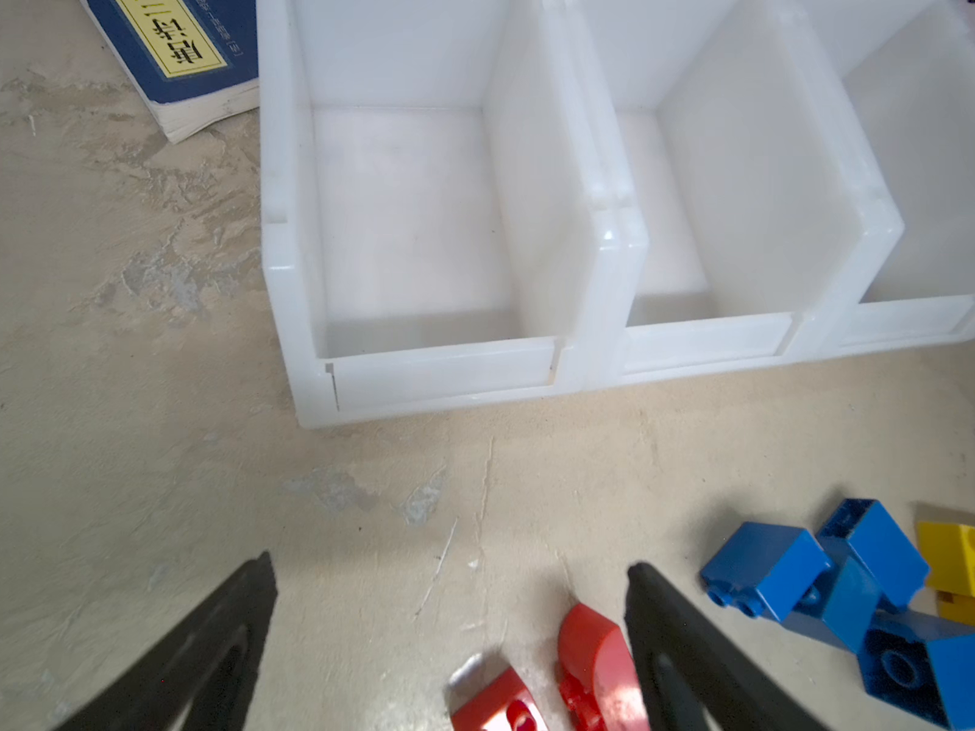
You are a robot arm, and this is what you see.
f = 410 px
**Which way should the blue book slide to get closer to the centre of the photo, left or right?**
right

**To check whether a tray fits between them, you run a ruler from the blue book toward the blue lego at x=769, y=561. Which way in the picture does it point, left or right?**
right

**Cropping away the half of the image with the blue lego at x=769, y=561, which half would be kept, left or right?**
left

